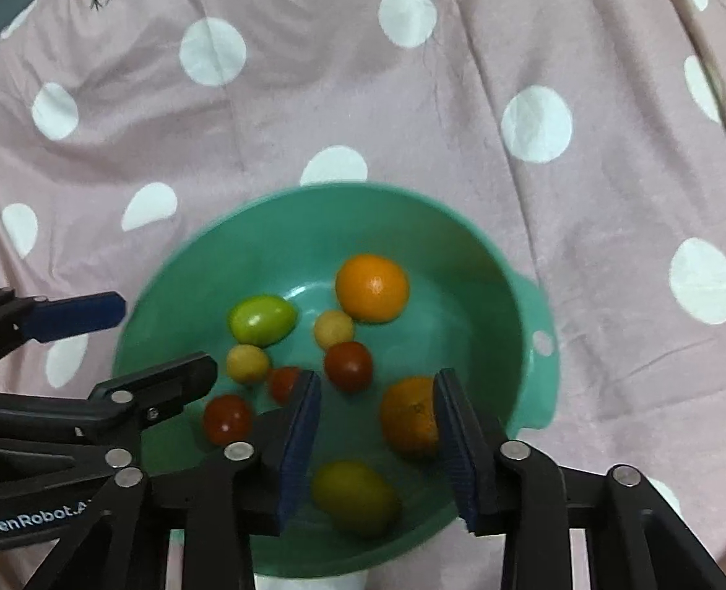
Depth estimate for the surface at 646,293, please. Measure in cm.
21.8 centimetres.
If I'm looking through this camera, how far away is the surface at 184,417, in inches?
8.0 inches.
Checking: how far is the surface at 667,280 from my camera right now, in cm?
21.5 centimetres.
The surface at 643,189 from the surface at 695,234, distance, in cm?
5.7 centimetres.
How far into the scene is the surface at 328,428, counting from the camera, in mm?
210 millimetres.
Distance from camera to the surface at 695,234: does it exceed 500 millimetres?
No.
